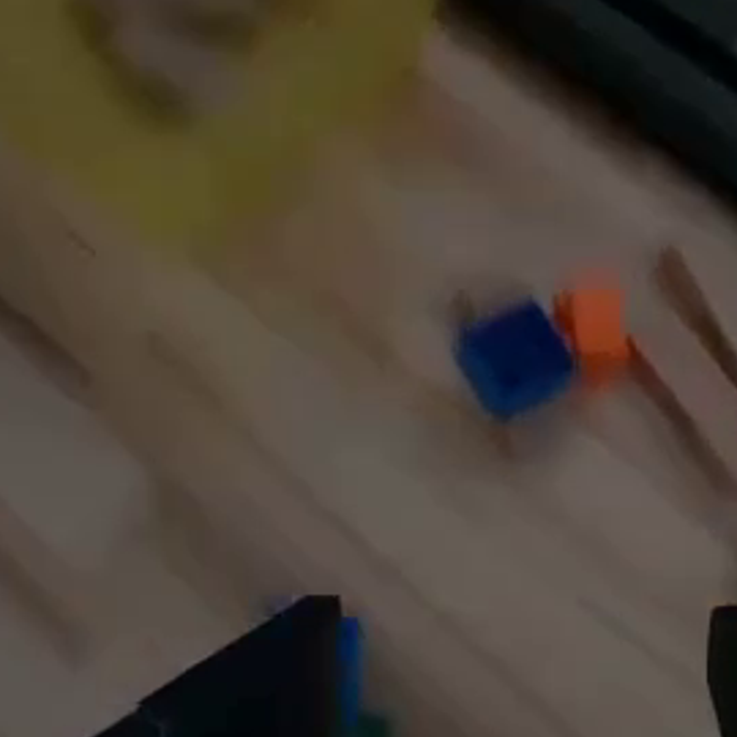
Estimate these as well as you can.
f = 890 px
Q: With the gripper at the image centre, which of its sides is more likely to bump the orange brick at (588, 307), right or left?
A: right
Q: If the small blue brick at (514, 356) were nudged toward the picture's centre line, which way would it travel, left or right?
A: left
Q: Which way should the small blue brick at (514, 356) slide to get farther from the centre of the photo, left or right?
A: right
